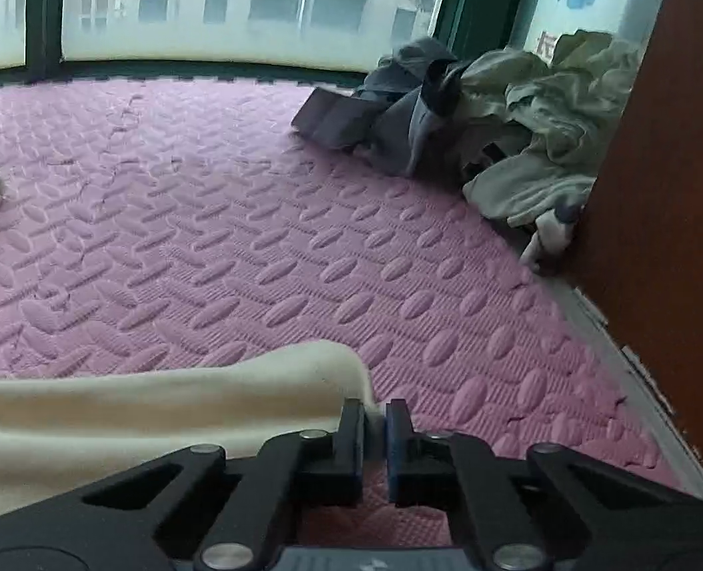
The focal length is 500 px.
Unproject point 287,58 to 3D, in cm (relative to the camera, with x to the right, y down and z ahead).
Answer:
(-9.8, -33.9, 68.2)

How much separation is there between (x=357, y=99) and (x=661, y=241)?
296 millimetres

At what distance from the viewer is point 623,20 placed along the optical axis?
2.190 feet

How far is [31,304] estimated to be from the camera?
0.235m

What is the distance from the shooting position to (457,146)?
41.5cm

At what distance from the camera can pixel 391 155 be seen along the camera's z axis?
44.1 centimetres

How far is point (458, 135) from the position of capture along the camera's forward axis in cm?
41.0

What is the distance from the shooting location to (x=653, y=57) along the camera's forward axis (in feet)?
0.800

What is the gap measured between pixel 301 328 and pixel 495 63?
1.049ft

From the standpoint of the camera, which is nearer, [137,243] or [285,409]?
[285,409]

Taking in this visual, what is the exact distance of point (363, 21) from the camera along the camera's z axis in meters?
0.668

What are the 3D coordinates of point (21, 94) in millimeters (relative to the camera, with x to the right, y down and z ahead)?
(-437, -251, 510)

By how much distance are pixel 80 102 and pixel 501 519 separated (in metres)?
0.605

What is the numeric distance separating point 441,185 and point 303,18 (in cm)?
39.8

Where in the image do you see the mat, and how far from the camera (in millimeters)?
(240, 244), 313 millimeters

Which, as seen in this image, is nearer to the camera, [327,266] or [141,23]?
[327,266]

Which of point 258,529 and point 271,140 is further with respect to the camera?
point 271,140

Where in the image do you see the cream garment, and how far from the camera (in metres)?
(107, 404), 0.168 metres

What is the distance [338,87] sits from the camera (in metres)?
0.673
